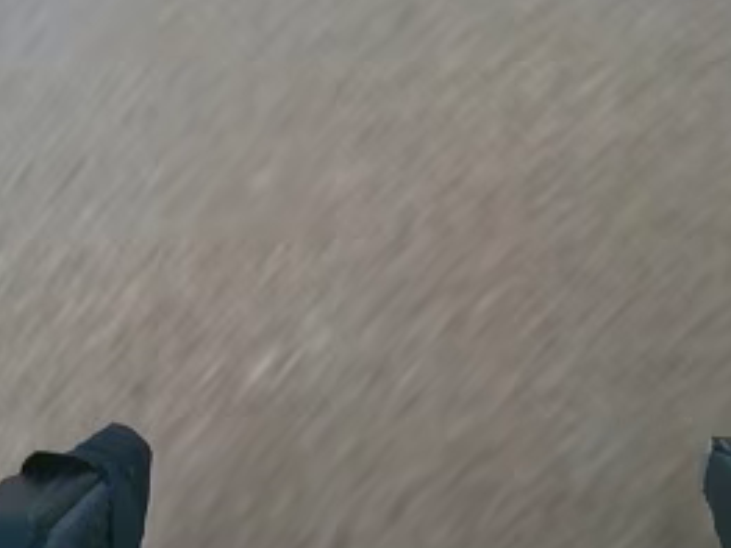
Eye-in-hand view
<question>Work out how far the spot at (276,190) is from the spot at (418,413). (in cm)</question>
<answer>4.8 cm.</answer>
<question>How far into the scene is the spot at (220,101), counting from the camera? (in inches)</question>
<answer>7.3 in.</answer>
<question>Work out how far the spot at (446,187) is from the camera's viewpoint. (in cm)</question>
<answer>16.2 cm.</answer>
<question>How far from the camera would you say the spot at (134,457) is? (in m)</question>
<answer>0.117 m.</answer>
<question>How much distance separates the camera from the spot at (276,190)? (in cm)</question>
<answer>16.8 cm.</answer>
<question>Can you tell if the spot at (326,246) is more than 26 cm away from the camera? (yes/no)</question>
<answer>No.</answer>
